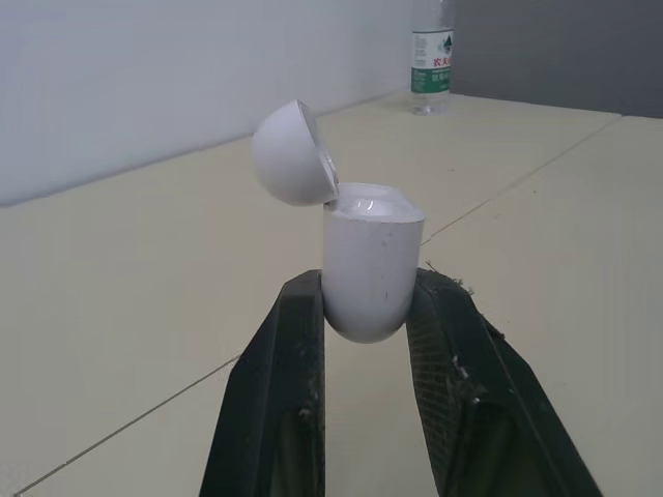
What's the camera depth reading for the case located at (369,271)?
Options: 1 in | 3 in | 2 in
3 in
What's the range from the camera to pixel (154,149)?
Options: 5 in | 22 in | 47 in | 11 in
22 in
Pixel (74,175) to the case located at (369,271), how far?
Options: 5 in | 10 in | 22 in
22 in
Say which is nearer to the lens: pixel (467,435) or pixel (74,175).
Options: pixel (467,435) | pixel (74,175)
pixel (467,435)
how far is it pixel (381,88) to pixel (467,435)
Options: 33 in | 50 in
33 in
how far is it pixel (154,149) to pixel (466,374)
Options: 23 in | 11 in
23 in
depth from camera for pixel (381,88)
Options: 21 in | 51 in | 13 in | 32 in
32 in
